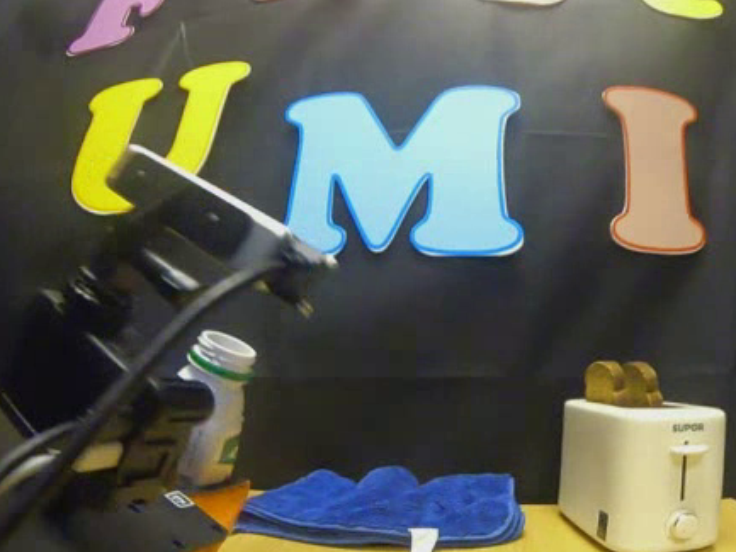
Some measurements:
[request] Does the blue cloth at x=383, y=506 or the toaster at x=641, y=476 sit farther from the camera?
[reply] blue cloth
